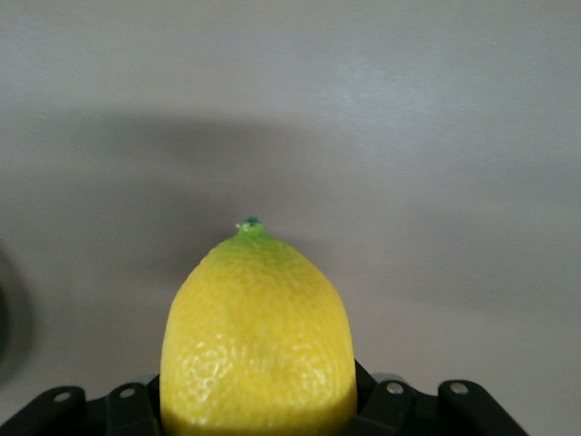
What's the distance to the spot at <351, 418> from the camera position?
3.7 inches
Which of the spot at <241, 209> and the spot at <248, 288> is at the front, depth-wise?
the spot at <248, 288>
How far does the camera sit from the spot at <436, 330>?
12.0 inches
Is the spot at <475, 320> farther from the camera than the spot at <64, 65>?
yes
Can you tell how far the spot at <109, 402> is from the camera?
4.0 inches
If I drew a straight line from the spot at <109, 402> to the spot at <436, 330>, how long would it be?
10.8 inches
